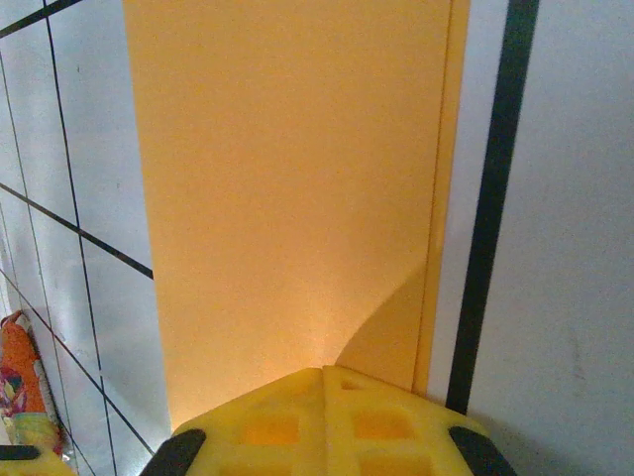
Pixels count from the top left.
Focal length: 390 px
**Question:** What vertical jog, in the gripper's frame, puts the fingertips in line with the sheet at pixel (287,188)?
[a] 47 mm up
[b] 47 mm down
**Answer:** a

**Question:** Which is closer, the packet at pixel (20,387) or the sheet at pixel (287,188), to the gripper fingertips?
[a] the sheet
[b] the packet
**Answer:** a

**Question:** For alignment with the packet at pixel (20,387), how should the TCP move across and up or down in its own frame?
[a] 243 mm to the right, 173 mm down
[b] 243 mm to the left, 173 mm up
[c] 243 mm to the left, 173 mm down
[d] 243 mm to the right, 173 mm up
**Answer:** c

